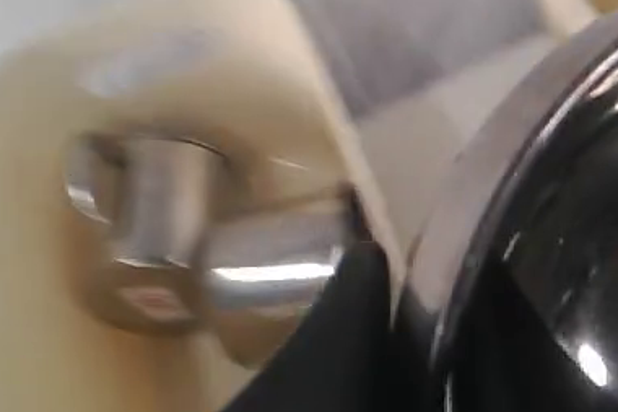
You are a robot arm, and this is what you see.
Q: The gripper must shift which way to line up with the steel mug near x=161, y=222, left or right?
A: left
Q: Robot self-check: advance 100 mm in gripper direction; still short of the steel mug near x=161, y=222?
A: yes
